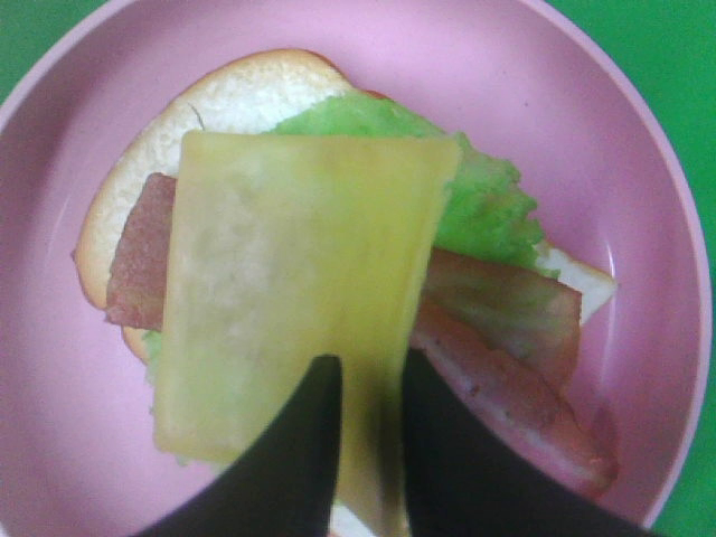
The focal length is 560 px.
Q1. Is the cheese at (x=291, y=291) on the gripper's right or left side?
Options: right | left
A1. left

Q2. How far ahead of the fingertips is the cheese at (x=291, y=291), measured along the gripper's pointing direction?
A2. 11 mm.

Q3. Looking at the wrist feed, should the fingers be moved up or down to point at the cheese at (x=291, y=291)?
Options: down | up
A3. up

